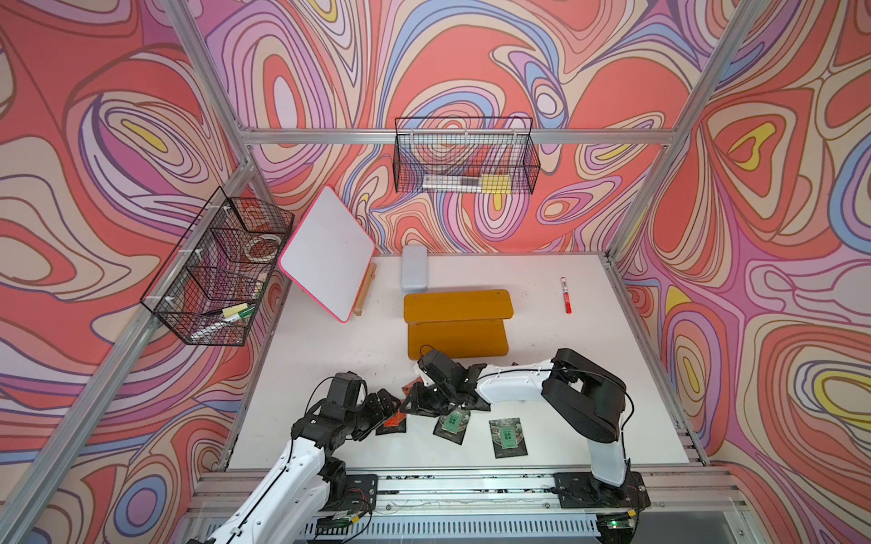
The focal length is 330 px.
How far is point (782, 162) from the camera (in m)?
0.643
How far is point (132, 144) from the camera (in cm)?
60.5
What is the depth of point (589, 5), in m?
0.725
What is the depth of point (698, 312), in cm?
84.9
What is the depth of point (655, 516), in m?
0.738
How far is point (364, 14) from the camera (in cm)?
73.2
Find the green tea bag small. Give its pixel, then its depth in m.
(452, 427), 0.836 m
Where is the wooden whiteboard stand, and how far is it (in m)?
(370, 275), 1.093 m
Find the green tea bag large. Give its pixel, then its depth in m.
(507, 439), 0.821 m
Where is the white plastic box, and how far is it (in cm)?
(414, 257), 119.5 cm
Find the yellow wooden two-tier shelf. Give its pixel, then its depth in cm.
(462, 324), 102.7 cm
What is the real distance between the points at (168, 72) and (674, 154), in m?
1.255
